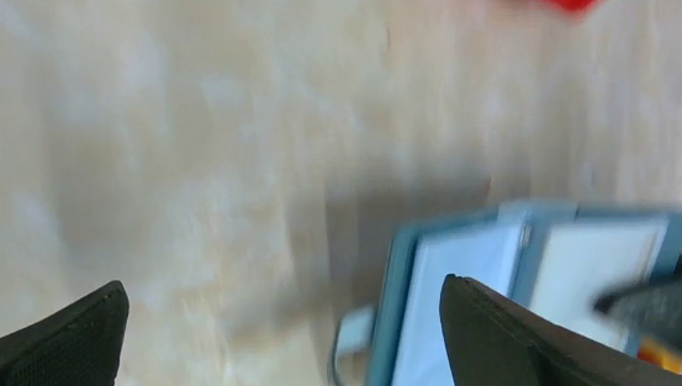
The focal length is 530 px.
Is the camera more than 13 centimeters away from the surface at (418, 159)?
Yes.
I'm trying to figure out if the surface at (538, 347) or the surface at (657, 146) is closer to the camera. Which?
The surface at (538, 347).
What's the camera depth reading for the surface at (128, 232) (cm)?
20.6 centimeters.
